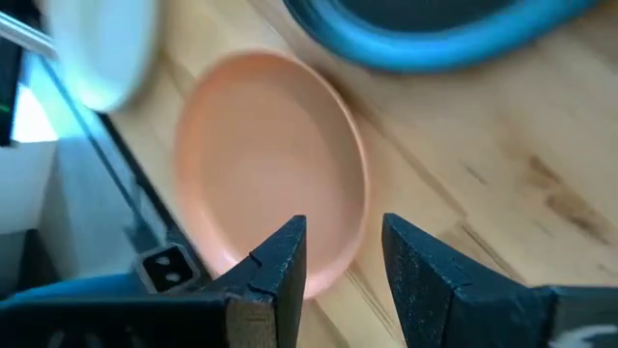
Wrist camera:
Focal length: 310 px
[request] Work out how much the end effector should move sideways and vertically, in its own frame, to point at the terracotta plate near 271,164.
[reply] Shift 4.4 cm left and 2.3 cm down.
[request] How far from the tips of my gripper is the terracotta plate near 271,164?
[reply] Something like 14.8 cm.
